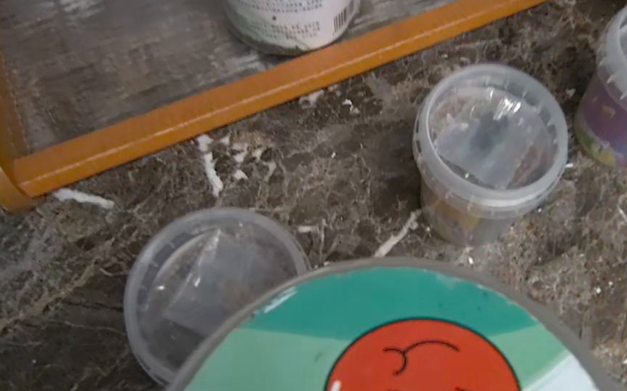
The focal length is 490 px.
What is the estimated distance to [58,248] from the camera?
0.913ft

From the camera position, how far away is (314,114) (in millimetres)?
303

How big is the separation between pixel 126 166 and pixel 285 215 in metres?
0.09

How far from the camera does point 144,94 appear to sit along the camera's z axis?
31.7 cm

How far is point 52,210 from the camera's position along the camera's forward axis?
29.0 centimetres

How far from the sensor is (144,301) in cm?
19.1

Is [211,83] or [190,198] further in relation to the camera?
[211,83]

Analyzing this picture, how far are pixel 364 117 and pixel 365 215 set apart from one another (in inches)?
2.40

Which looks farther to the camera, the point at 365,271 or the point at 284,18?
the point at 284,18

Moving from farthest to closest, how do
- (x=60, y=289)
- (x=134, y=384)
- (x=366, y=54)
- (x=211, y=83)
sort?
(x=211, y=83)
(x=366, y=54)
(x=60, y=289)
(x=134, y=384)

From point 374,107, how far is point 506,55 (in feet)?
0.31

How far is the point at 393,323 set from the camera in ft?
0.24

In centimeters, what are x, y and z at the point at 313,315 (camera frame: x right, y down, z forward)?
(0.0, 1.8, 7.7)

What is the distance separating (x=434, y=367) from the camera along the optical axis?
68mm

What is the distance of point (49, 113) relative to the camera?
31.6cm

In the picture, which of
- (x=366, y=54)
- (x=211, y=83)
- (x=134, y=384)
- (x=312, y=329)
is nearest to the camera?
(x=312, y=329)

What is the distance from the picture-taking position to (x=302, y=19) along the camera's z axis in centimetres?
27.5

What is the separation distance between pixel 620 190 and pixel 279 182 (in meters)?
0.20

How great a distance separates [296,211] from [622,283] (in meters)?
0.18

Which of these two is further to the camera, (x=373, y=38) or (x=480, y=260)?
(x=373, y=38)

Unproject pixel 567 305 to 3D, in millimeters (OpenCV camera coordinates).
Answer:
(133, 53, 234)

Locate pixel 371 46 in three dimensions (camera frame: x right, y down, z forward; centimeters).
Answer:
(3.5, -7.9, 29.1)

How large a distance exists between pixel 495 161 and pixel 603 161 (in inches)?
4.09
